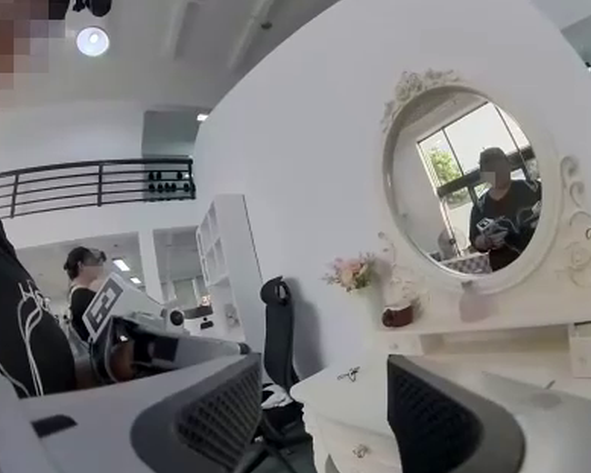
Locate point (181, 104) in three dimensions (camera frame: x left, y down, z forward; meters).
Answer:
(2.330, -2.658, 4.123)

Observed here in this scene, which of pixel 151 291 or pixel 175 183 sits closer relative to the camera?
pixel 151 291

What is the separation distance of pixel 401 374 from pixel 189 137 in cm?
514.7

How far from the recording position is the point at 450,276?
579 millimetres

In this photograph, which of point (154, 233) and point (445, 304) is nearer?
point (445, 304)

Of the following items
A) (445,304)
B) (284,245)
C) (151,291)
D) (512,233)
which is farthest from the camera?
(151,291)

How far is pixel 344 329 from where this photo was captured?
1.044 metres

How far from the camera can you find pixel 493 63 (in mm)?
398

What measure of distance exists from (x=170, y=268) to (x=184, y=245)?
0.458 metres

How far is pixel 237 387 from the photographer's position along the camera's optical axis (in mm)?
73

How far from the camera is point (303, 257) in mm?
1265

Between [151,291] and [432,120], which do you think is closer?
[432,120]

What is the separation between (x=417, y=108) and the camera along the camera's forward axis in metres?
0.637

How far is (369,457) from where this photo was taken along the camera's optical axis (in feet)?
1.258

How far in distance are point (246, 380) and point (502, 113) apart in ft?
2.492

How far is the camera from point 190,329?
2.513m

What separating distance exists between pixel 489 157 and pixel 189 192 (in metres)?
4.009

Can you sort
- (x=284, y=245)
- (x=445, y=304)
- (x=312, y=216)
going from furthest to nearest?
(x=284, y=245), (x=312, y=216), (x=445, y=304)

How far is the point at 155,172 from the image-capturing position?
3.588 m

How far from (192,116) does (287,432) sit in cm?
534.8

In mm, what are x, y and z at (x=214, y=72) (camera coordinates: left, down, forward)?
(1711, -3366, 4126)

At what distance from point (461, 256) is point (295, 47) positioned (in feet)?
4.593

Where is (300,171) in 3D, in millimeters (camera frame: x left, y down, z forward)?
(-21, -349, 1203)
